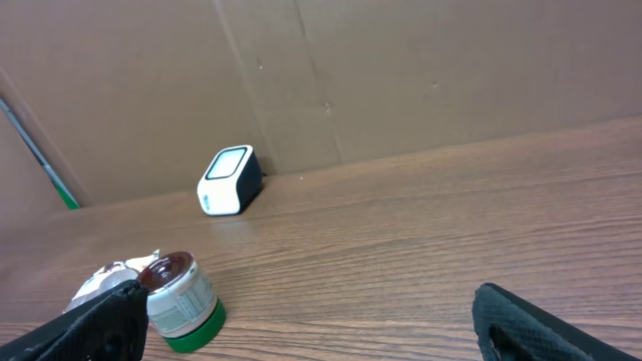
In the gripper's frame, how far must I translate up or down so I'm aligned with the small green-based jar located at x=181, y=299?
0.162 meters down
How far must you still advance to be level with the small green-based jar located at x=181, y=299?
0.162 meters
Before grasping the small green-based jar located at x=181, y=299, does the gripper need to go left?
Yes
